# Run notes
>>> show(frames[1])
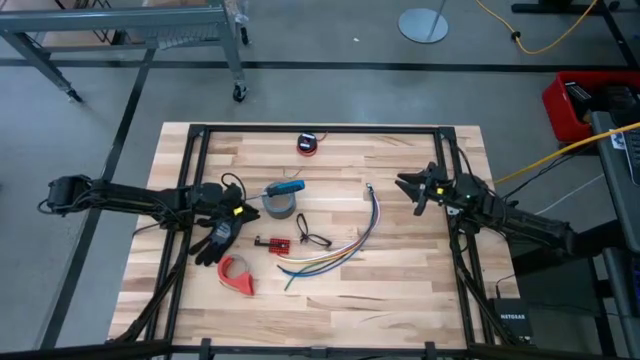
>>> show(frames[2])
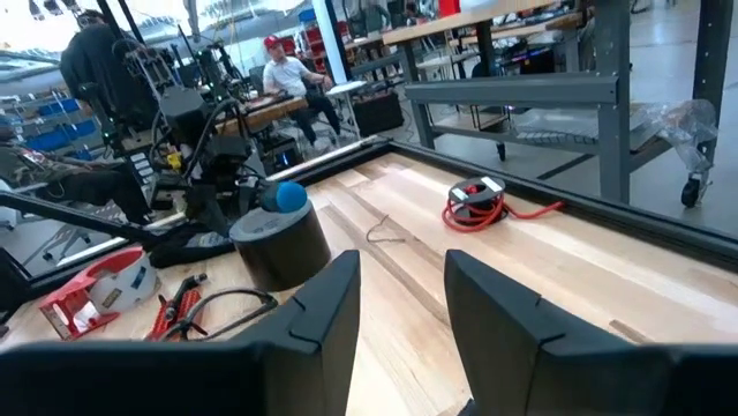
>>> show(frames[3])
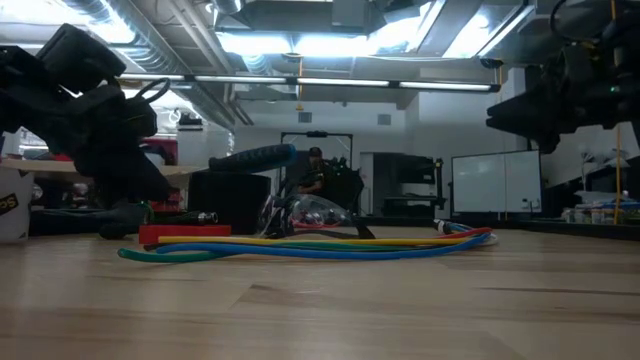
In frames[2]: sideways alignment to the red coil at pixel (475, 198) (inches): right by 4.5
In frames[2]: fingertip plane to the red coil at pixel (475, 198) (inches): 12.3
